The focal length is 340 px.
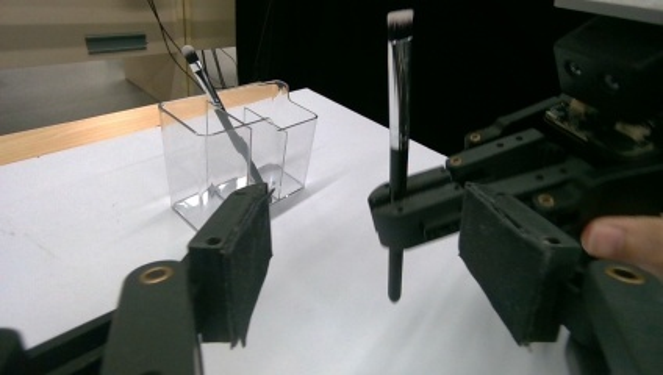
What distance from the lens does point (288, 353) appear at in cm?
22.3

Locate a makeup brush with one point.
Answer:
[397, 117]

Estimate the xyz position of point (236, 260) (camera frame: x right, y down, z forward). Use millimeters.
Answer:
(-20, 15, 70)

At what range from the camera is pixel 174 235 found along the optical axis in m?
0.285

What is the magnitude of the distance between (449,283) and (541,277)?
24.7cm

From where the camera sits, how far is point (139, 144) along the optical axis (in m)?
0.378

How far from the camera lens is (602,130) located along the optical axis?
14.7 centimetres

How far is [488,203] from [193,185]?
0.237 m

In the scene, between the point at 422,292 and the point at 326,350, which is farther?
the point at 422,292

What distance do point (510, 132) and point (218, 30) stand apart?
1.608m

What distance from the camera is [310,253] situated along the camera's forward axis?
11.70 inches

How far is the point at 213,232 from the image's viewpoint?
0.072 metres

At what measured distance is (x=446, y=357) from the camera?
0.242m

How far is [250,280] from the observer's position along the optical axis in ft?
0.260

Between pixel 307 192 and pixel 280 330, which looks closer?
pixel 280 330

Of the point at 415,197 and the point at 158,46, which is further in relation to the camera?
the point at 158,46

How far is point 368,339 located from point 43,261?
0.790 ft

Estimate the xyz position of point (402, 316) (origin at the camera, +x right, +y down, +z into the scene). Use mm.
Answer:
(55, 100, 263)
